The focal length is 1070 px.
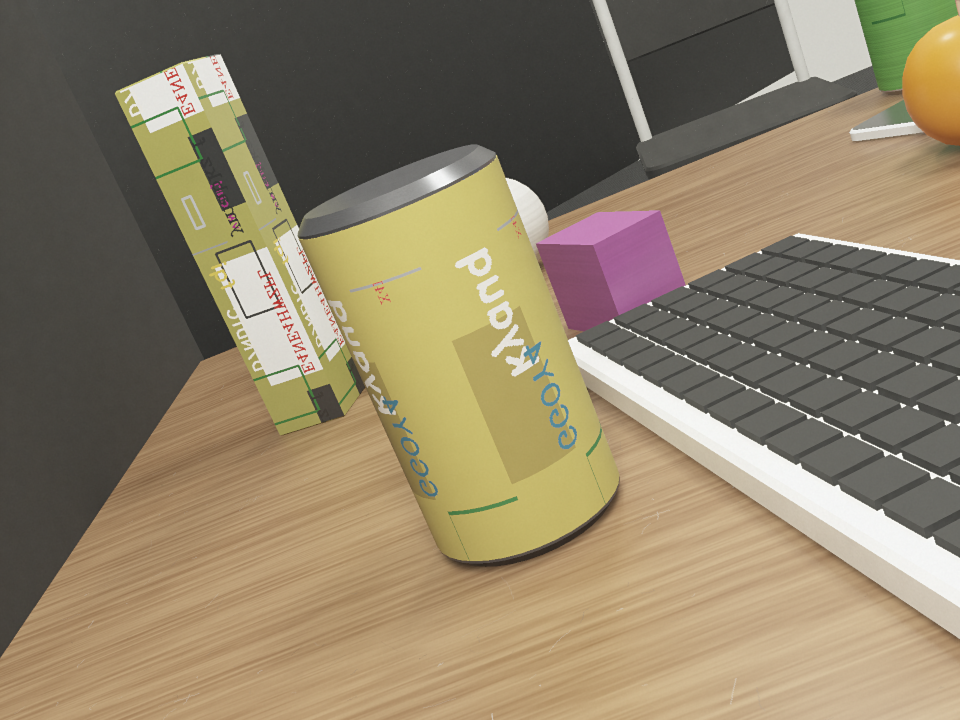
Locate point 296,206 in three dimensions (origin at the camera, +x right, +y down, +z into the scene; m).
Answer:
(-0.691, -0.578, 4.011)

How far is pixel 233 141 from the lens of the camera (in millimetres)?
526

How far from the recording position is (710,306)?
438 mm

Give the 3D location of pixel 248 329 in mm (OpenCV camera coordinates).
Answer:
(-118, -16, 544)

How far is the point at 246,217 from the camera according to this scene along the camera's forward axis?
1.713ft

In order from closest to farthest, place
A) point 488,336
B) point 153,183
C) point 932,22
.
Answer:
point 488,336
point 932,22
point 153,183

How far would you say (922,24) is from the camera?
0.729 m

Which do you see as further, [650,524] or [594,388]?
[594,388]

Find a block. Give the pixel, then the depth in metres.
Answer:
(609, 265), 0.486 metres

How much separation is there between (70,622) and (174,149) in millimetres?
225

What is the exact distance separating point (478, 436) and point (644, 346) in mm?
128

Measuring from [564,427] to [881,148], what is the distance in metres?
0.410

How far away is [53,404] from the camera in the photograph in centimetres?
56.1

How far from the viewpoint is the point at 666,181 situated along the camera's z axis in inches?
31.34

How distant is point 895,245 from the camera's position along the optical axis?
473 millimetres

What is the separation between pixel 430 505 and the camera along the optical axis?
33.8 cm

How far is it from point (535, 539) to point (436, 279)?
3.42 inches

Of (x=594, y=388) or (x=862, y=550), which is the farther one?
(x=594, y=388)
